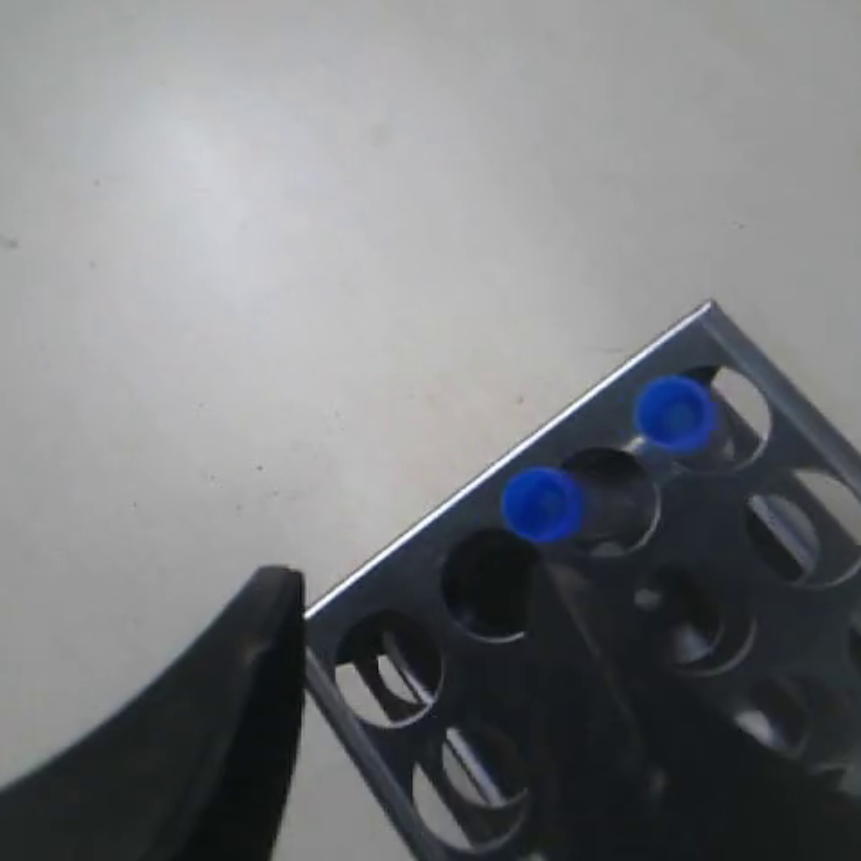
Q1. How far the fingers are from the blue cap @ (540,497)? Use a full sentence.
A1. From the fingertips, the distance to the blue cap @ (540,497) comes to 1.2 inches.

